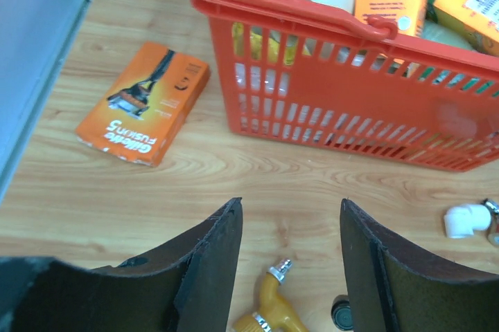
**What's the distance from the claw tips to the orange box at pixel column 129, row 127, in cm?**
31.7 cm

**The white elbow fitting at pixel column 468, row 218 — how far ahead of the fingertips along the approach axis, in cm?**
12.6 cm

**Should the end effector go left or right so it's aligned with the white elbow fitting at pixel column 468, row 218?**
Right

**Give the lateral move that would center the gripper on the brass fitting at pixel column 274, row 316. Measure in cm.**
Left: 1.9 cm

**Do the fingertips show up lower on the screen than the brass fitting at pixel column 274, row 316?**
No

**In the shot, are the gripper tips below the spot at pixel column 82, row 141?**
Yes

